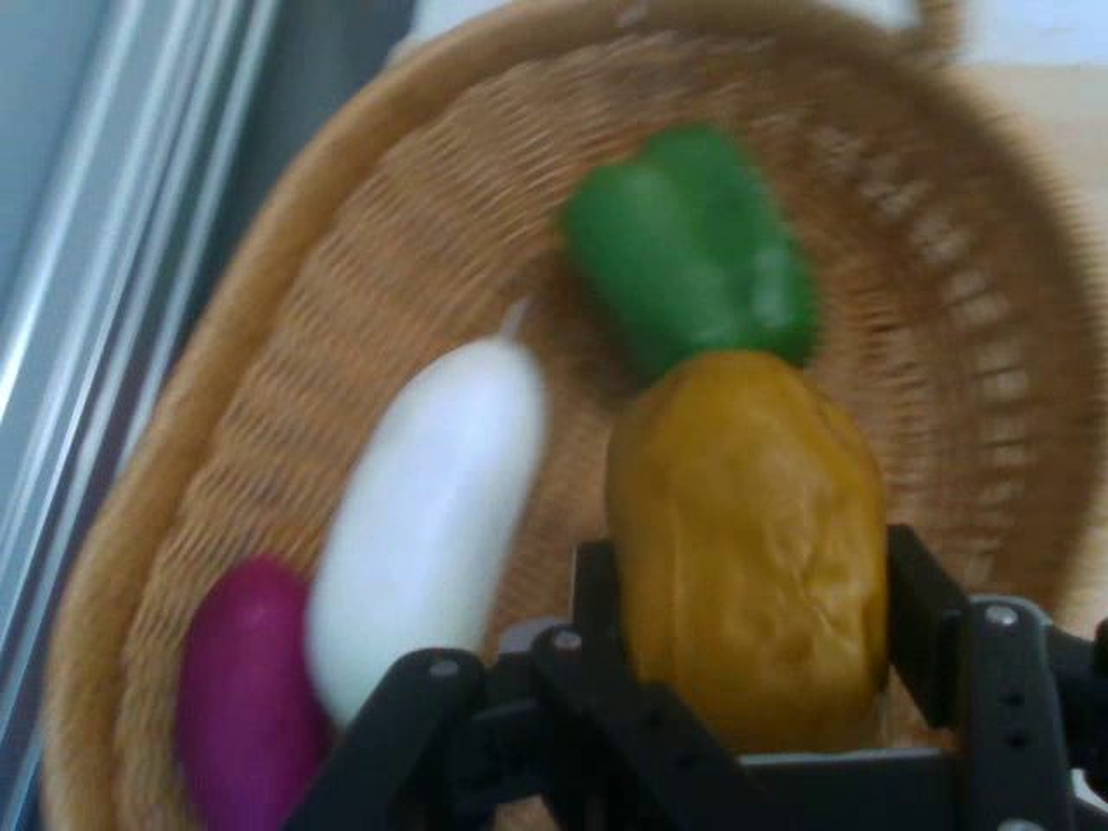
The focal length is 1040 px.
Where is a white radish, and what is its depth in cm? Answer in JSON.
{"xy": [418, 549], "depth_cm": 30.7}
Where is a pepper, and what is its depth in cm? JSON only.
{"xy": [682, 246], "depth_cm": 31.4}
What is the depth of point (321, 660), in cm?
30.9
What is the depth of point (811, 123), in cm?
35.5
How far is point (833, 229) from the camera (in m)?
0.358
